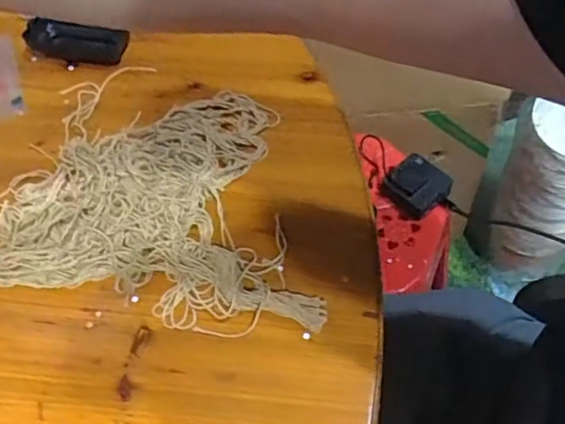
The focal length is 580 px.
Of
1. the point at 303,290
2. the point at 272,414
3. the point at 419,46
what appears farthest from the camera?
the point at 303,290

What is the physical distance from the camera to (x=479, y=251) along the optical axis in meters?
1.300

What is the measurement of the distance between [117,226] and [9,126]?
7.62 inches

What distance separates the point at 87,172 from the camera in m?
0.539

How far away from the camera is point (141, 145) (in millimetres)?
556

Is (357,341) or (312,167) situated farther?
(312,167)

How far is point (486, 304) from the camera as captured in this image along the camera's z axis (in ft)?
1.987

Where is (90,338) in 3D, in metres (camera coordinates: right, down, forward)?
(-0.155, 0.102, 0.473)

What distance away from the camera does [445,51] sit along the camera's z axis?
10.45 inches

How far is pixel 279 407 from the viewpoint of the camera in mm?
426

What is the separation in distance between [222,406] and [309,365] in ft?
0.239

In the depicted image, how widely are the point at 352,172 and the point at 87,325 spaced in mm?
266

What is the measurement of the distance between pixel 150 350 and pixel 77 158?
8.19 inches

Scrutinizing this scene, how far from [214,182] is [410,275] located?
0.372 m

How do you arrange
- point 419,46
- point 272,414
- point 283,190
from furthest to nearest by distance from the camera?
point 283,190
point 272,414
point 419,46

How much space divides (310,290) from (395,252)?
36.4cm

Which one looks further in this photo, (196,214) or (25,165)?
(25,165)

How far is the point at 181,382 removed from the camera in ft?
1.458

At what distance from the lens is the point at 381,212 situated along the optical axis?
0.842m

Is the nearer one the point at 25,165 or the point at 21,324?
the point at 21,324

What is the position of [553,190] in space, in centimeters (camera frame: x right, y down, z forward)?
(46.7, -3.8, 99.3)

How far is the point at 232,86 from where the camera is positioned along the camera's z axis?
1.991 ft

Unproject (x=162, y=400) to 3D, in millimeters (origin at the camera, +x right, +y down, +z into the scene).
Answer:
(-91, 144, 438)
